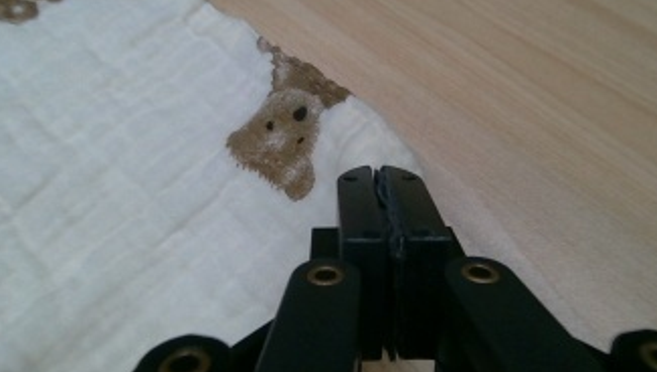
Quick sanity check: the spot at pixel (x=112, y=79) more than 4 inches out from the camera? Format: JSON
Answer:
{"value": true}
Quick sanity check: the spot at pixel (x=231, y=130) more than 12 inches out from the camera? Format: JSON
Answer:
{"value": false}
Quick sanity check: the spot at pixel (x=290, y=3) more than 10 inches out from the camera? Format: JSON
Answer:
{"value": false}
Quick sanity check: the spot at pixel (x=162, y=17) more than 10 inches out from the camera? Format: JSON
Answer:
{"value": false}
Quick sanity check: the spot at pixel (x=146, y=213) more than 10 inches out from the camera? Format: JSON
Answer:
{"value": false}
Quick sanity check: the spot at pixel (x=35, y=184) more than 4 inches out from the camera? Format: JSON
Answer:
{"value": true}
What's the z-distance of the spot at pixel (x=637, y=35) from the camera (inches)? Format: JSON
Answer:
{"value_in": 6.7}
